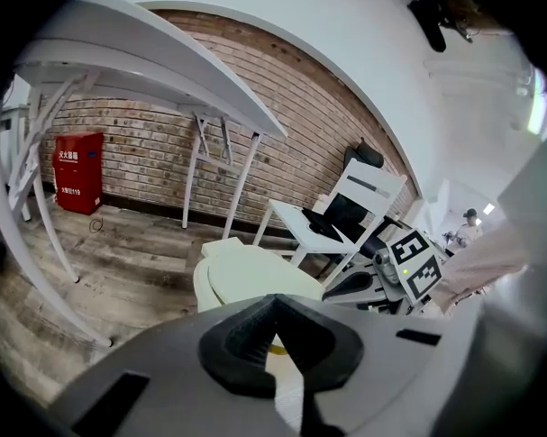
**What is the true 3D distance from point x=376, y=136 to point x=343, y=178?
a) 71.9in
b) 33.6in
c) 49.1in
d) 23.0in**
b

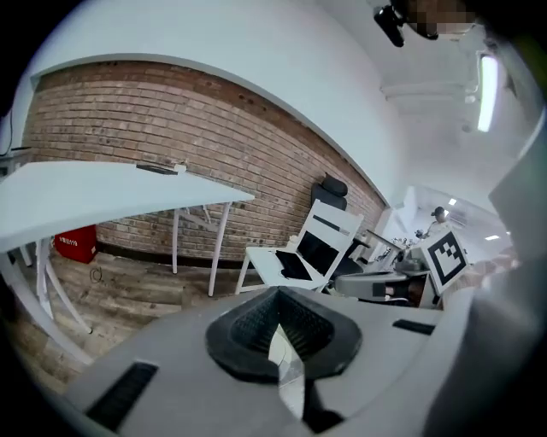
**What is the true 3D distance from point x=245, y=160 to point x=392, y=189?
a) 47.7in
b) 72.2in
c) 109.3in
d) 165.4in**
c

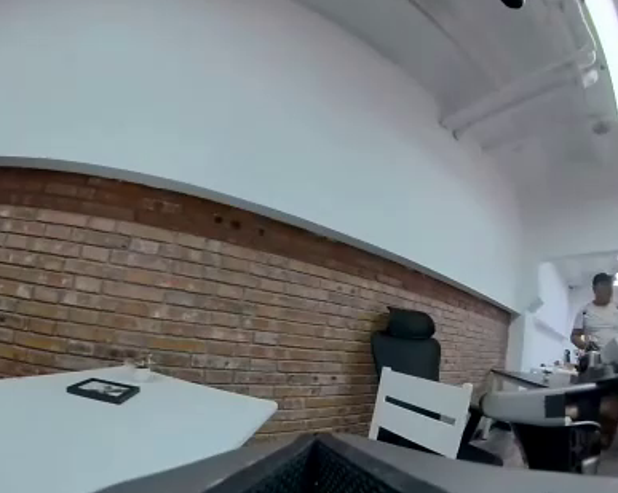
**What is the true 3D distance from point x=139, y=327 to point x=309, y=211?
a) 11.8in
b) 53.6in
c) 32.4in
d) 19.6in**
c

